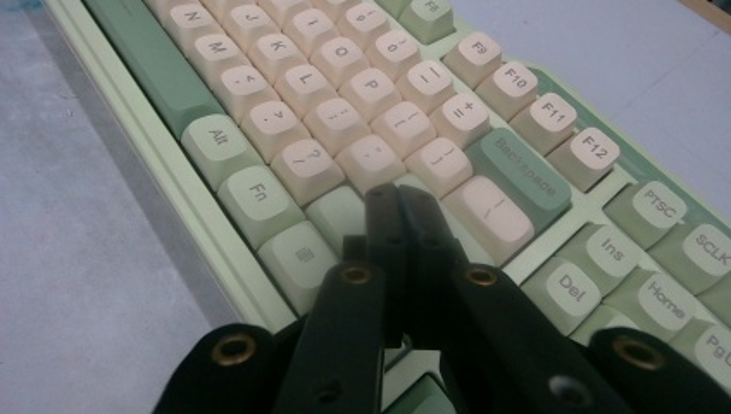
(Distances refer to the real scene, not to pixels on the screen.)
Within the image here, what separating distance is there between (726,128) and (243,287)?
0.278m

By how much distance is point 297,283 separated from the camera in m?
0.098

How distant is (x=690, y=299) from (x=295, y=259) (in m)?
0.115

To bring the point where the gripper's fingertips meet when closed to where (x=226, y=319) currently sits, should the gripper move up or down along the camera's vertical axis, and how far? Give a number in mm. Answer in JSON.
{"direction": "down", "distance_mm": 29}

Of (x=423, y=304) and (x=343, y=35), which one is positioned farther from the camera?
(x=343, y=35)

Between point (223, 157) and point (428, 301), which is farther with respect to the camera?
point (223, 157)

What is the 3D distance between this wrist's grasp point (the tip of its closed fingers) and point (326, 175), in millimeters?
26

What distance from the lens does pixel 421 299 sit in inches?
3.04

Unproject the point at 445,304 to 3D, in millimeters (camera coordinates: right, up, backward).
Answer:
(16, -20, -75)

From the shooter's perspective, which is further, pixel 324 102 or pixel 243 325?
pixel 324 102

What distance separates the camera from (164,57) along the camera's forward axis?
0.421 ft

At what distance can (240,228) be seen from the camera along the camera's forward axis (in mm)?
110

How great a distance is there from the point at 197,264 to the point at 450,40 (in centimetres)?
13.3

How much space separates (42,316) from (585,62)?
28.1 cm

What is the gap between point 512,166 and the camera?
124 mm

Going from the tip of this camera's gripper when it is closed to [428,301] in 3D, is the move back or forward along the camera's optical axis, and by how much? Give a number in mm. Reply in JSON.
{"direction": "back", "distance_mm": 35}

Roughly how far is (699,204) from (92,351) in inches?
8.09

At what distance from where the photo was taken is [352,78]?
0.445ft

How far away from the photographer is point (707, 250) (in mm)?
115

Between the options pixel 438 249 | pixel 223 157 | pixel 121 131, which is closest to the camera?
pixel 438 249

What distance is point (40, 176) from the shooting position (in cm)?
12.8

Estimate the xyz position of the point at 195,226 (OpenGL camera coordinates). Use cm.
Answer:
(-5.0, -0.6, -11.0)

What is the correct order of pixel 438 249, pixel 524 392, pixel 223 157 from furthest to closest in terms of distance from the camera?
pixel 223 157 → pixel 438 249 → pixel 524 392

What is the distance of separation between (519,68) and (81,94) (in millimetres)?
172

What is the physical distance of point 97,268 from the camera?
117 millimetres

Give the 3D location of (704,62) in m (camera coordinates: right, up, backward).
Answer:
(0.227, 0.096, -0.249)

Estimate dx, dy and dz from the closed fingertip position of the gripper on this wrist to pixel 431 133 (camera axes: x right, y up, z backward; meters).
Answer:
(0.014, 0.032, -0.018)
